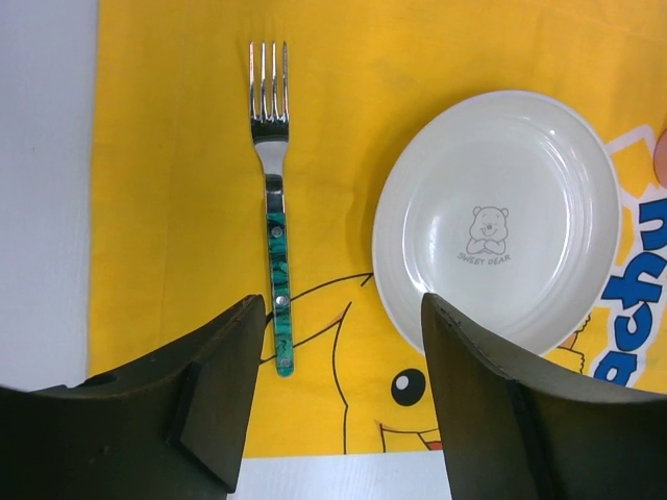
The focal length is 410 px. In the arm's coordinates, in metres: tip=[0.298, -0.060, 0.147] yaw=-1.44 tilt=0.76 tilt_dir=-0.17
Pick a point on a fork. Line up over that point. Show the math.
Fork: at (269, 129)
Spot straight below the gripper: (292, 252)
Offset right in the picture ~ -0.013 m
Offset up in the picture ~ 0.078 m
Picture right, in the arm's axes = (cos(yaw), sin(yaw)) = (cos(-1.44), sin(-1.44)) = (0.130, -0.991)
Picture up, in the arm's axes = (-sin(yaw), cos(yaw)) = (0.991, 0.130)
Move = offset right * picture right + offset up * picture up = -0.013 * (0.130, -0.991) + 0.078 * (0.991, 0.130) = (0.076, 0.023) m
New position = tip + move = (0.298, -0.060) + (0.076, 0.023) = (0.374, -0.037) m
Distance to move = sqrt(0.076**2 + 0.023**2) = 0.079 m
Lined up before the move (within 0.02 m)? 0.079 >= 0.02, so no
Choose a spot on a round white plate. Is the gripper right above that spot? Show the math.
Round white plate: at (498, 214)
Spot straight below the gripper: (292, 252)
Offset right in the picture ~ 0.153 m
Offset up in the picture ~ 0.022 m
Picture right, in the arm's axes = (cos(yaw), sin(yaw)) = (cos(-1.44), sin(-1.44)) = (0.130, -0.991)
Picture up, in the arm's axes = (-sin(yaw), cos(yaw)) = (0.991, 0.130)
Move = offset right * picture right + offset up * picture up = 0.153 * (0.130, -0.991) + 0.022 * (0.991, 0.130) = (0.042, -0.149) m
New position = tip + move = (0.298, -0.060) + (0.042, -0.149) = (0.340, -0.209) m
Distance to move = sqrt(0.042**2 + (-0.149)**2) = 0.155 m
Lined up (within 0.02 m)? 0.155 >= 0.02, so no
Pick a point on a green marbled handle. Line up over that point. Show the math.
Green marbled handle: at (276, 224)
Spot straight below the gripper: (292, 252)
Offset right in the picture ~ -0.011 m
Offset up in the picture ~ 0.020 m
Picture right, in the arm's axes = (cos(yaw), sin(yaw)) = (cos(-1.44), sin(-1.44)) = (0.130, -0.991)
Picture up, in the arm's axes = (-sin(yaw), cos(yaw)) = (0.991, 0.130)
Move = offset right * picture right + offset up * picture up = -0.011 * (0.130, -0.991) + 0.020 * (0.991, 0.130) = (0.018, 0.014) m
New position = tip + move = (0.298, -0.060) + (0.018, 0.014) = (0.316, -0.046) m
Distance to move = sqrt(0.018**2 + 0.014**2) = 0.023 m
Lined up before the move (within 0.02 m)? 0.023 >= 0.02, so no
